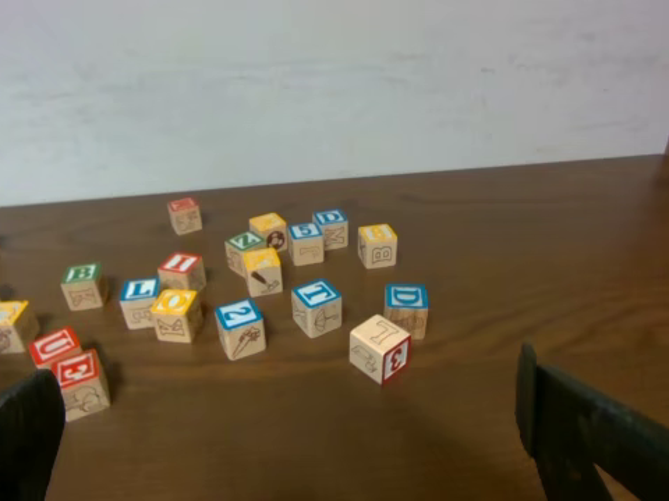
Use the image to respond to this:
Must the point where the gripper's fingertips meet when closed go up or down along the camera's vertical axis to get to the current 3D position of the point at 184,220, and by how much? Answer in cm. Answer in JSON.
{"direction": "up", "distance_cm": 6.8}

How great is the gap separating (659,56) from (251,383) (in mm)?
653

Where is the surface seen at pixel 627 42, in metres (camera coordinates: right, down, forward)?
(0.364, -0.260, 0.600)

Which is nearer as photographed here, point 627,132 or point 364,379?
point 364,379

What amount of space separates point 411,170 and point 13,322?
50.2 centimetres

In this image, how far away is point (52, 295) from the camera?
1.312 feet

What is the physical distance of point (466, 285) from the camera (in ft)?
1.352

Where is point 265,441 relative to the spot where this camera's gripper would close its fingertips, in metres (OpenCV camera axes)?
(-0.032, 0.083, 0.181)

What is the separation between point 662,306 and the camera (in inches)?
15.26

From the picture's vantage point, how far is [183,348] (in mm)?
343

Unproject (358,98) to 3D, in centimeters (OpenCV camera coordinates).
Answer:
(3.0, -19.3, 57.7)

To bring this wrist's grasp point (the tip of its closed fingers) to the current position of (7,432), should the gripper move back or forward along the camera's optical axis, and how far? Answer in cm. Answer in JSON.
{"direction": "back", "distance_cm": 2.6}

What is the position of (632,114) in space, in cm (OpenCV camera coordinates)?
(39.9, -18.4, 65.0)

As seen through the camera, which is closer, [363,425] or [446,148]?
[363,425]

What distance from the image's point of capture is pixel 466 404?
302 mm

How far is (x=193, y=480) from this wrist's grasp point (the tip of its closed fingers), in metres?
0.198

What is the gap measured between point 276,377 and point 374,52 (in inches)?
16.29

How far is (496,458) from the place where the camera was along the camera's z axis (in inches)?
10.58

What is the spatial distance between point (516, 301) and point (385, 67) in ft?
1.080

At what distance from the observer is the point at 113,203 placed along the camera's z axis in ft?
1.869

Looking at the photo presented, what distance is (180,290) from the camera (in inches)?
15.18

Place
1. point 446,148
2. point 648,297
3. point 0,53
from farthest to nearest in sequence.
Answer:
point 446,148, point 0,53, point 648,297

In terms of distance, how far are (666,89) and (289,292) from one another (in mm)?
588

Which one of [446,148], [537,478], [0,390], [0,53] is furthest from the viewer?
[446,148]

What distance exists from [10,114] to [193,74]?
0.234 meters

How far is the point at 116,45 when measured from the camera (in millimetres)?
499
